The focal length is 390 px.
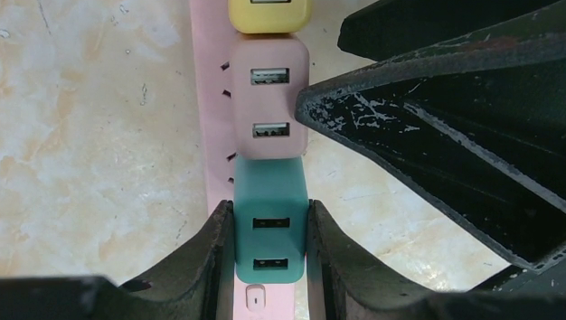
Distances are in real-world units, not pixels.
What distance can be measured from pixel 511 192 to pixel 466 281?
0.591 feet

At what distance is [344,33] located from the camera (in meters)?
0.152

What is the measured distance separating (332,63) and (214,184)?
0.084 metres

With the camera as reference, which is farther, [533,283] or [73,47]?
[533,283]

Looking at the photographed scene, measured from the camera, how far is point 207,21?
0.522 feet

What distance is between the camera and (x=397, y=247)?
9.64 inches

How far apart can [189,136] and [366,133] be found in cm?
11.7

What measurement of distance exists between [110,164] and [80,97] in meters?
0.039

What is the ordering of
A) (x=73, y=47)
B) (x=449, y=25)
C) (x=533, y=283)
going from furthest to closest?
(x=533, y=283) > (x=73, y=47) > (x=449, y=25)

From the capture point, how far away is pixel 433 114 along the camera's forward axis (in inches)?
3.93

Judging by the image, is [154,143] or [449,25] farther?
[154,143]

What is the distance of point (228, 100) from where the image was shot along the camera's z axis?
0.565 feet

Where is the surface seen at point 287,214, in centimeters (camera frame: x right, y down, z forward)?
(0.2, 1.8, 13.0)

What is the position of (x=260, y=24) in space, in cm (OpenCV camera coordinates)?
(-0.7, -4.1, 11.9)

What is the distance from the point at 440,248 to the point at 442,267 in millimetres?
15

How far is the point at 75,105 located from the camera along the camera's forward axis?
7.66 inches

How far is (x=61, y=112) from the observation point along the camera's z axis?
19.6 centimetres

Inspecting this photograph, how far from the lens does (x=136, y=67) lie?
19.0 cm

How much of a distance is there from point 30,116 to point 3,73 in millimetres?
23

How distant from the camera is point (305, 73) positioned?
12.6 cm

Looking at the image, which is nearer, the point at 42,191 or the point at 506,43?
the point at 506,43

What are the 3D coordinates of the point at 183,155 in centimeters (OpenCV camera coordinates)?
(-5.4, -0.2, 21.0)

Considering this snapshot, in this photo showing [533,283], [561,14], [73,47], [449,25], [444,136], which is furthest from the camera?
[533,283]
